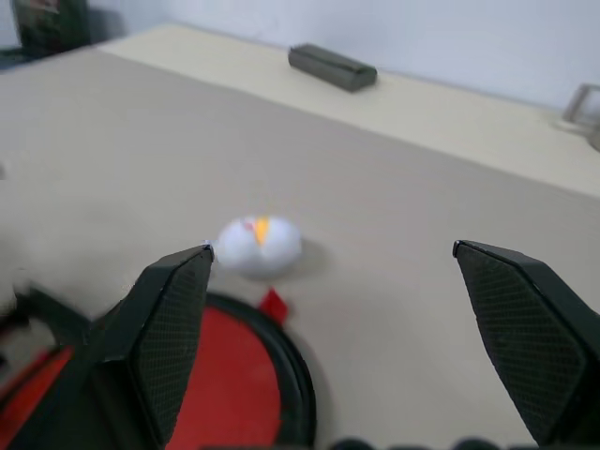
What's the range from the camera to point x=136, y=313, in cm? 6.5 cm
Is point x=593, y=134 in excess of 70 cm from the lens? no
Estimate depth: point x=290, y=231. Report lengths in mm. 295 mm
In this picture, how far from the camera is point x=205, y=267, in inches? 3.9 in
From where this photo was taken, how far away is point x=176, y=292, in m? 0.076 m
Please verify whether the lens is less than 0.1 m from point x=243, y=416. no
